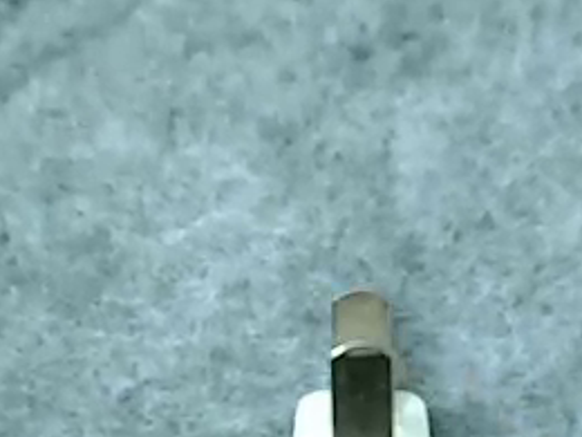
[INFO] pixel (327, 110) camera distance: 4.3 in
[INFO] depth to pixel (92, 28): 4.5 in
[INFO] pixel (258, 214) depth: 4.5 in
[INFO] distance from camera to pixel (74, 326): 4.9 in
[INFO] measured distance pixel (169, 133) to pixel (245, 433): 1.5 in
